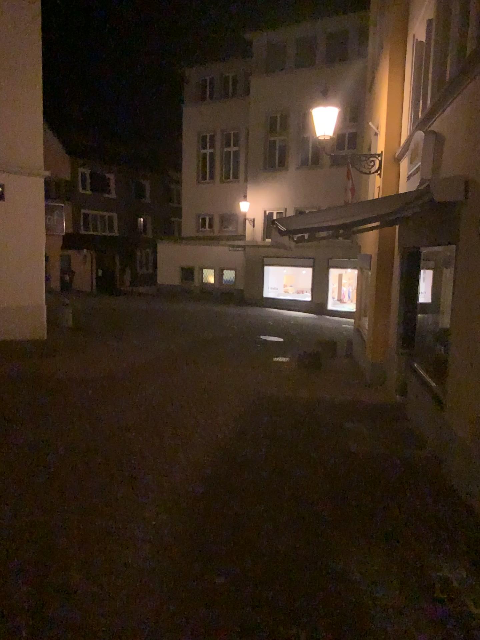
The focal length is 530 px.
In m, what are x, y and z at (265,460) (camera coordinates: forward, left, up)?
(4.88, -0.24, -1.34)

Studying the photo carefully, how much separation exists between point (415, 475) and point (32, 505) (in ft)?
9.93

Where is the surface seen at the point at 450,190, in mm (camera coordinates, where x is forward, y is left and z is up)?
(4566, -1802, 1050)

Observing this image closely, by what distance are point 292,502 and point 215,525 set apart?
2.23 feet

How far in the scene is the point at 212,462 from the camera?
15.7ft

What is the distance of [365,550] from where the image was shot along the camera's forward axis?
3258 millimetres

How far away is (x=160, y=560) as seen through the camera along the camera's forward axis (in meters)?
3.09

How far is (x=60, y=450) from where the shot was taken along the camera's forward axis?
462cm

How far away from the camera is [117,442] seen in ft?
16.3

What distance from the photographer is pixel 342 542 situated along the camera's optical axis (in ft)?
11.0

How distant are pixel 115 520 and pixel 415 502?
218 cm

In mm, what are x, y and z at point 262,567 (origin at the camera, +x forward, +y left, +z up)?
(3039, -134, -1447)

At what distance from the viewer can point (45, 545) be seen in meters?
3.12

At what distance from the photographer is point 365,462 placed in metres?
4.82

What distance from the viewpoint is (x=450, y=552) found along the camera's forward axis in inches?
127
